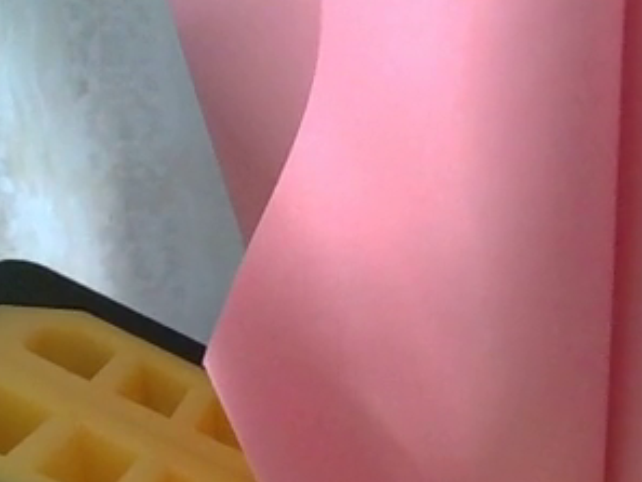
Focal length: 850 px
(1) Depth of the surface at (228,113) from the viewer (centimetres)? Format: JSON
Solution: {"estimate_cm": 13}
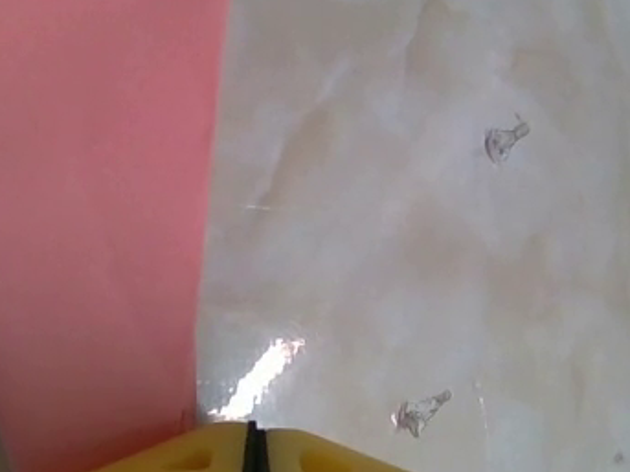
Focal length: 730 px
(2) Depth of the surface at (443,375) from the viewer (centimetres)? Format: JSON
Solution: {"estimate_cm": 13}
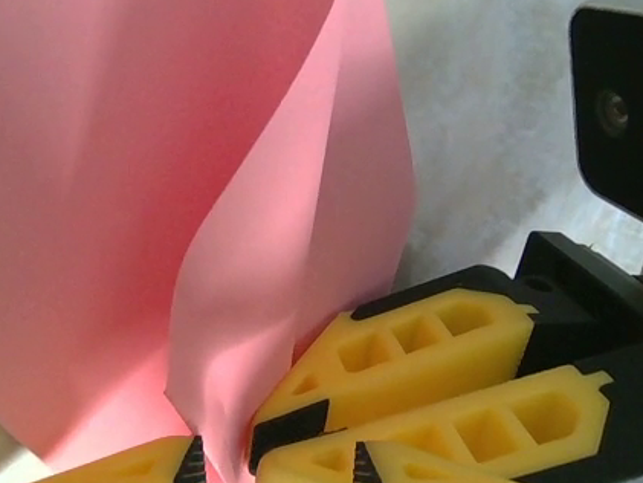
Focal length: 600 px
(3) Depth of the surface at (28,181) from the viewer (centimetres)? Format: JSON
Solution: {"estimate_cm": 8}
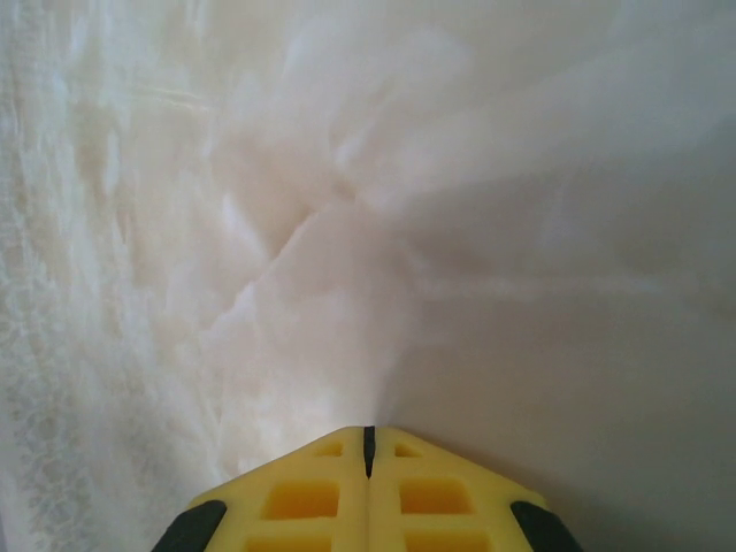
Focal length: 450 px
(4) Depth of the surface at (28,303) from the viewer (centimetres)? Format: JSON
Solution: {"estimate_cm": 30}
